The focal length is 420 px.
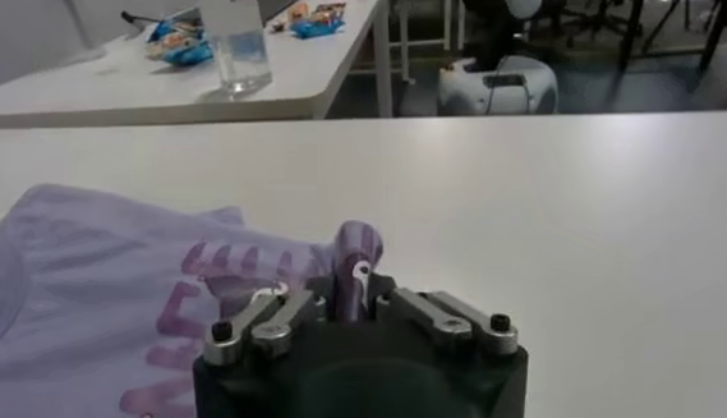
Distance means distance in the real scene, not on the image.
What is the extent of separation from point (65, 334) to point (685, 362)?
1.077 feet

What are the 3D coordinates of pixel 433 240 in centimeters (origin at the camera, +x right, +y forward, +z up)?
(4.5, 27.2, -2.1)

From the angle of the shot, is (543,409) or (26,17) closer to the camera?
(543,409)

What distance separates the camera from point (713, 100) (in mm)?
2220

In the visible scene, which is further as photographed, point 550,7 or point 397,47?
point 397,47

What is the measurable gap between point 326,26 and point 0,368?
28.56 inches

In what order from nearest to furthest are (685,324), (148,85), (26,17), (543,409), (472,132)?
(543,409)
(685,324)
(472,132)
(148,85)
(26,17)

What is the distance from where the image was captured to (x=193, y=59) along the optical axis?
2.306 ft

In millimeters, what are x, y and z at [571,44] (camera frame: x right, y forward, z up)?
(1575, 3220, 1245)

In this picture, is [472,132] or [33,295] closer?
[33,295]

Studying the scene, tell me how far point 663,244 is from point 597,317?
0.078 meters

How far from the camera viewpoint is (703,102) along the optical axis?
2220 millimetres

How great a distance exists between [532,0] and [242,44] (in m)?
1.722

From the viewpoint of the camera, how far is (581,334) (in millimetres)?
202

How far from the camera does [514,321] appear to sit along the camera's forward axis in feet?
0.700

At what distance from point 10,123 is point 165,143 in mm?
315

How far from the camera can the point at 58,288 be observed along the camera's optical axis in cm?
26.7

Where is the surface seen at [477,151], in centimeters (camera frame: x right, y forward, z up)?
(9.7, 36.3, 4.9)

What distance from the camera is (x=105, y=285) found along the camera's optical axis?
0.266 meters

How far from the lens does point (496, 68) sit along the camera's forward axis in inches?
84.29

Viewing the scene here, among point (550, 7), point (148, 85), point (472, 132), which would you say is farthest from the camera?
point (550, 7)

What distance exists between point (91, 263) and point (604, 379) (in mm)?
302

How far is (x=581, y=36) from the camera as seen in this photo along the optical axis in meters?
3.387
